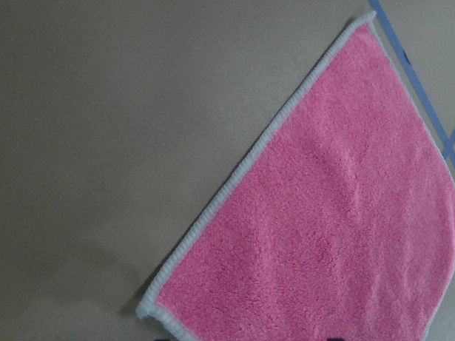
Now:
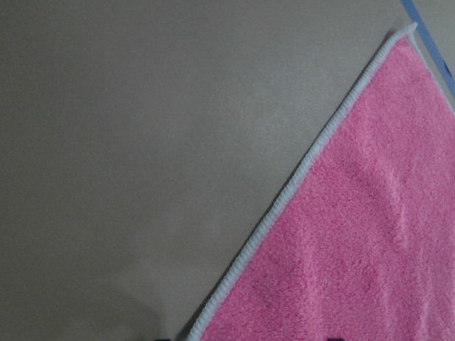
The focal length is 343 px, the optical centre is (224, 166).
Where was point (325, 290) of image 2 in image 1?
[280, 257]
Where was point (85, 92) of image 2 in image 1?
[50, 61]
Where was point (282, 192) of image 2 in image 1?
[241, 164]
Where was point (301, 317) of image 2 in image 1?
[255, 280]
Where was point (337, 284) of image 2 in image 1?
[291, 252]
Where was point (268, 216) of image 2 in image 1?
[226, 186]
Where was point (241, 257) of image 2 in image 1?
[199, 223]
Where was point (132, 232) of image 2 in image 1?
[93, 194]
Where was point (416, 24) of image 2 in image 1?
[375, 12]
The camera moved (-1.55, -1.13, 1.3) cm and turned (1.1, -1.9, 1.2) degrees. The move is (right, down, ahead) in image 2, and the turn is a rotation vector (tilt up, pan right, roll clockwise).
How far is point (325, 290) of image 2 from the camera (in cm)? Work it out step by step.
Match in image 1: (280, 257)
Lens distortion: small
Corrected for the turn = (280, 257) rotated by (-1.1, 1.9, -1.2) degrees = (294, 263)
Shift in x = 294 - 325 = -31 px
Pixels from centre = 294 - 224 = 70 px
Depth = (focal length * move right - pixels from centre * move ahead) / shift = (343 * (-1.55) - 70 * 1.3) / (-31) = (-531.65 - 91) / (-31) = -622.65 / (-31) = 20.1 cm
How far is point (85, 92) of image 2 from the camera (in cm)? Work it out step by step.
Match in image 1: (50, 61)
Lens distortion: small
Corrected for the turn = (50, 61) rotated by (-1.1, 1.9, -1.2) degrees = (63, 73)
Shift in x = 63 - 85 = -22 px
Pixels from centre = 63 - 224 = -161 px
Depth = (focal length * move right - pixels from centre * move ahead) / shift = (343 * (-1.55) - (-161) * 1.3) / (-22) = (-531.65 - (-209.3)) / (-22) = -322.35 / (-22) = 14.7 cm
